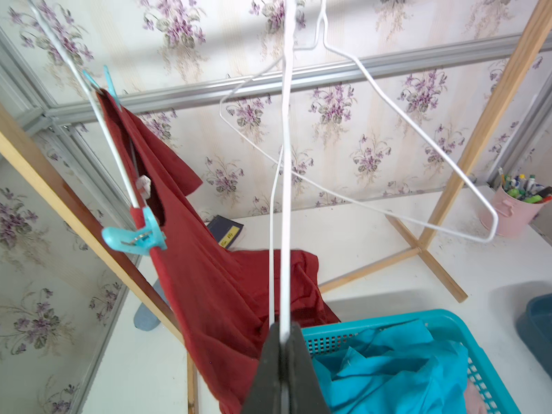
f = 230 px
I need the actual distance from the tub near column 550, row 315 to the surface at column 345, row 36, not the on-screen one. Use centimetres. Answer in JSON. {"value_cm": 69.1}
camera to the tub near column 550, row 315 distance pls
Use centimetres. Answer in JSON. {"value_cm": 45.4}
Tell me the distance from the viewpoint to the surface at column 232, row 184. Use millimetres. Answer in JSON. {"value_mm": 721}
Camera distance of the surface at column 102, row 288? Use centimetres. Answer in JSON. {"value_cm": 64.8}
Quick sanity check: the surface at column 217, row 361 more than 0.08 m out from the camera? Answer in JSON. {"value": true}
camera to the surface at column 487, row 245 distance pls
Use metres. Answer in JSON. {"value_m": 0.585}
